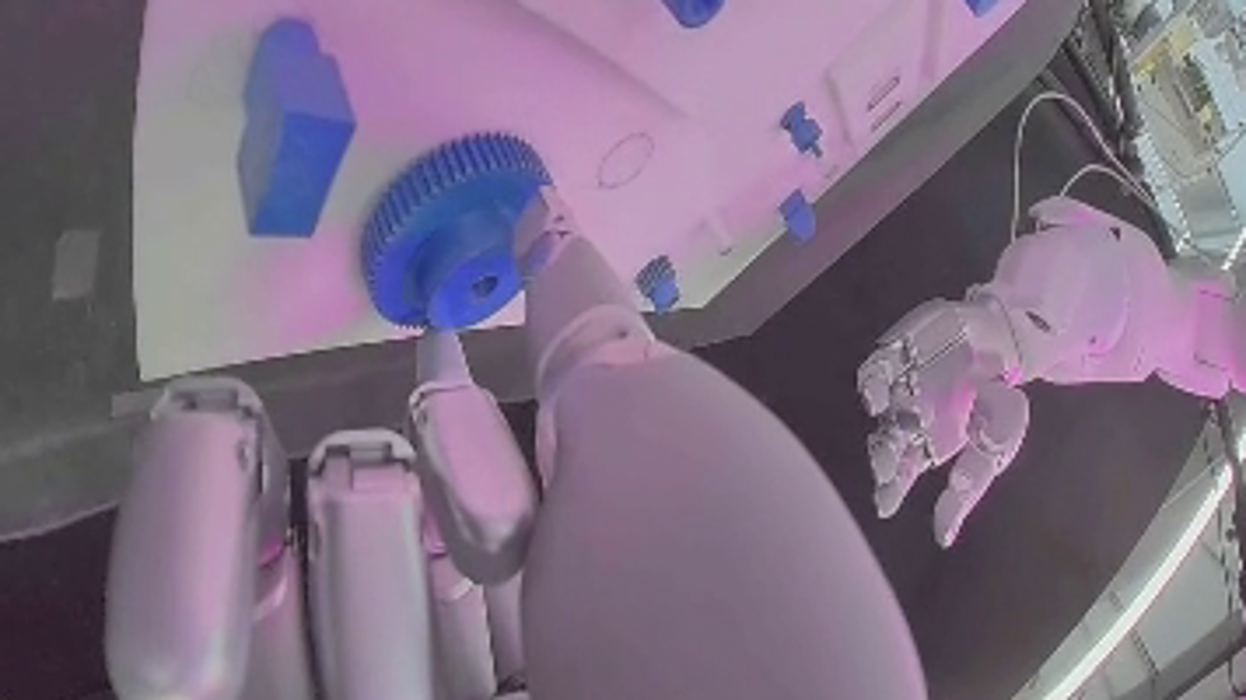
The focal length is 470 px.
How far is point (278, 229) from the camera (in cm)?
6.8
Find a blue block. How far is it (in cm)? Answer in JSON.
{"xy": [295, 127], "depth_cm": 5.6}
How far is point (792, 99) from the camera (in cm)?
18.4
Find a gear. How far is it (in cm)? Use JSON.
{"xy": [453, 239], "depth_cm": 11.6}
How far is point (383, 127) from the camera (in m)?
0.094
